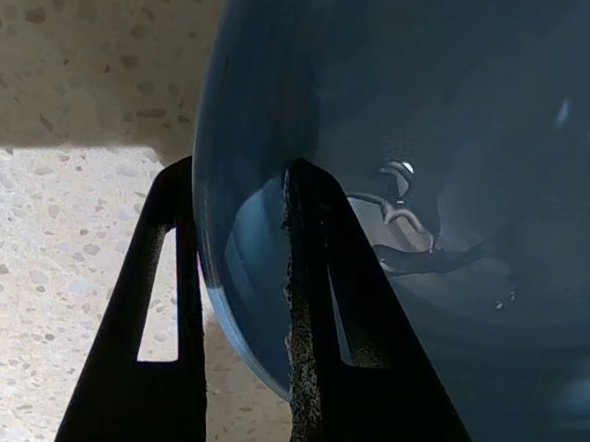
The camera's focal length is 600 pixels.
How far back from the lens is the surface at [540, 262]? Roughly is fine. 6 in
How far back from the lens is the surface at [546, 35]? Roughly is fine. 5 in
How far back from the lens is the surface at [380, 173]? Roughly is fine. 5 in
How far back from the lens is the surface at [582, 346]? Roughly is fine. 7 in
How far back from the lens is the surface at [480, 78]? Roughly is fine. 5 in
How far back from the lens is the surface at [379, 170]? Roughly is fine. 5 in
